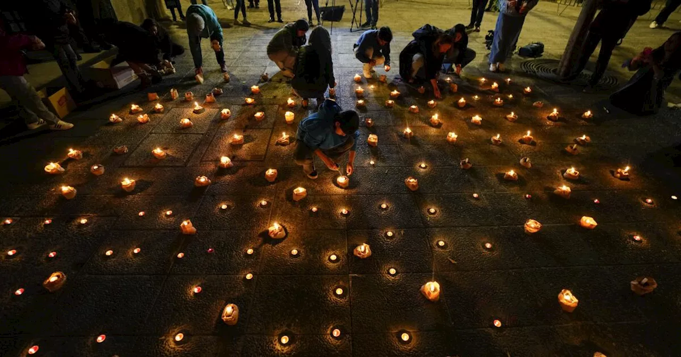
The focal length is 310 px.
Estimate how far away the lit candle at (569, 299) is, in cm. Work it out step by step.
Edge pixels: (560, 291), (575, 309)
Physical size ~ 19.1 cm
Size in pixels = sqrt((575 - 560)**2 + (309 - 291)**2) = 23 px
Distance from the camera = focal length * physical size / size in pixels = 310 * 19.1 / 23 = 257.4 cm
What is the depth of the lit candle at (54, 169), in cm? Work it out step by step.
Edge pixels: (43, 169), (65, 169)
Physical size ~ 26.9 cm
Size in pixels = 65 - 43 = 22 px
Distance from the camera = focal length * physical size / size in pixels = 310 * 26.9 / 22 = 379.0 cm
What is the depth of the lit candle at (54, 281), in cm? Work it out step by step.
Edge pixels: (47, 289), (63, 273)
Physical size ~ 20.2 cm
Size in pixels = sqrt((63 - 47)**2 + (289 - 273)**2) = 23 px
Distance from the camera = focal length * physical size / size in pixels = 310 * 20.2 / 23 = 272.3 cm
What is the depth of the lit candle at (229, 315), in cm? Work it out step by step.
Edge pixels: (229, 303), (229, 325)
Physical size ~ 17.3 cm
Size in pixels = 325 - 303 = 22 px
Distance from the camera = focal length * physical size / size in pixels = 310 * 17.3 / 22 = 243.8 cm
